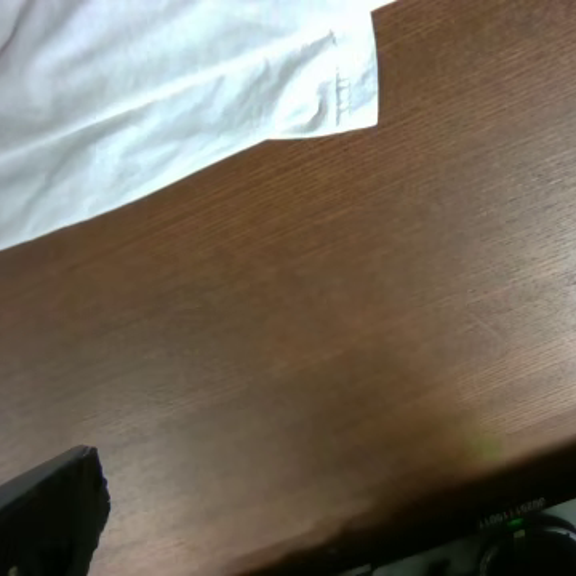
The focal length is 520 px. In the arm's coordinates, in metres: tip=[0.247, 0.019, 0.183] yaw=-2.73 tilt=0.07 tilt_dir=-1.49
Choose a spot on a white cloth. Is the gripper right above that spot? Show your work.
White cloth: at (37, 109)
Going straight down, the gripper lands at: (341, 221)
Gap right in the image ≈ -0.149 m
Gap up in the image ≈ 0.058 m
Image right, in the arm's axes = (cos(yaw), sin(yaw)) = (cos(-2.73), sin(-2.73)) = (-0.916, -0.400)
Image up, in the arm's axes = (-sin(yaw), cos(yaw)) = (0.400, -0.916)
Move = gap right · image right + gap up · image up = -0.149 · (-0.916, -0.400) + 0.058 · (0.400, -0.916) = (0.160, 0.006) m
Goal = tip + move = (0.247, 0.019) + (0.160, 0.006) = (0.407, 0.025) m
Distance to move = √(0.160² + 0.006²) = 0.160 m
Lined up (within 0.02 m)? 0.160 ≥ 0.02, so no
